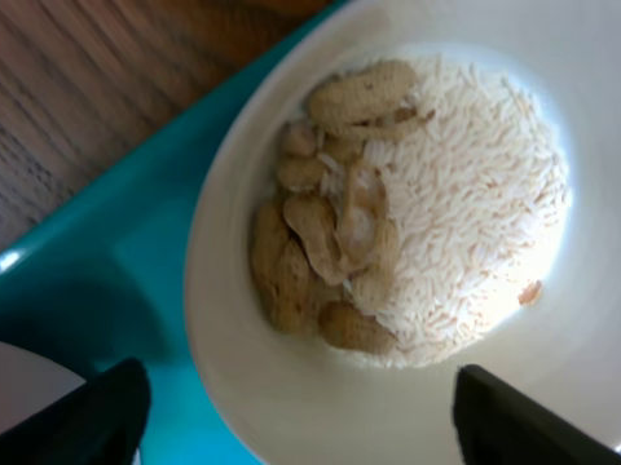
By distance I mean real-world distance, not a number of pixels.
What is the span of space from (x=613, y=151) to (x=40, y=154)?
146 mm

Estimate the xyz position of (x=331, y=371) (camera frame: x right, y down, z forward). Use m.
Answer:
(0.006, 0.041, 0.125)

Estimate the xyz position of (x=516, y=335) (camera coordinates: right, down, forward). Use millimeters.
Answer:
(62, 31, 127)

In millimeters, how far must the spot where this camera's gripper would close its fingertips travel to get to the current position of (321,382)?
27

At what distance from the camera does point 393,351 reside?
0.129 m

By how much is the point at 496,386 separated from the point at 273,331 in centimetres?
5.8

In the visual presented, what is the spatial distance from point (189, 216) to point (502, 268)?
3.63 inches

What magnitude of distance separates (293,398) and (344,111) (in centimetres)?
7.3

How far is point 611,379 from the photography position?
0.352 ft

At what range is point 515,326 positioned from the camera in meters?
0.128

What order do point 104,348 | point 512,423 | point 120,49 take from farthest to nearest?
point 104,348, point 120,49, point 512,423

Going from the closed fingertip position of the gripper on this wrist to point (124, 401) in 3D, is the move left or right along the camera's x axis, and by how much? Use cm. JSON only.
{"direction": "left", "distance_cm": 3.4}

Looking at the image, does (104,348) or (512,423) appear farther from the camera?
(104,348)

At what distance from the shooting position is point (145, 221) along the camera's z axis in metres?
0.115

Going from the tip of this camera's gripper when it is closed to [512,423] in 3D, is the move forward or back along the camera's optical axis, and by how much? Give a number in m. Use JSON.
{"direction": "back", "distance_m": 0.024}

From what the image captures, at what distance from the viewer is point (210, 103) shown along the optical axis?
98mm

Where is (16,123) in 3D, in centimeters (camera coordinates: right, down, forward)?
(-7.5, -2.8, 10.5)

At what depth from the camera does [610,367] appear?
0.108 meters

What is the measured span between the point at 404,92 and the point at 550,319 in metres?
0.079

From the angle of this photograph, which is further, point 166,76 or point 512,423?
point 166,76

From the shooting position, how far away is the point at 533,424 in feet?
0.219

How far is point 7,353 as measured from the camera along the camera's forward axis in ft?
0.353

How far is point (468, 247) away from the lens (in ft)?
0.396

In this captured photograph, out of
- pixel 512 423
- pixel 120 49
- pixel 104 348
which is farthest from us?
pixel 104 348

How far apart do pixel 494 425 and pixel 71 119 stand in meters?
0.119

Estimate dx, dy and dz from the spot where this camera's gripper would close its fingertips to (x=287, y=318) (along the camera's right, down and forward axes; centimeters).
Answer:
(-0.4, -1.0, 2.0)

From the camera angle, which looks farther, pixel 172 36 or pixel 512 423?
pixel 172 36
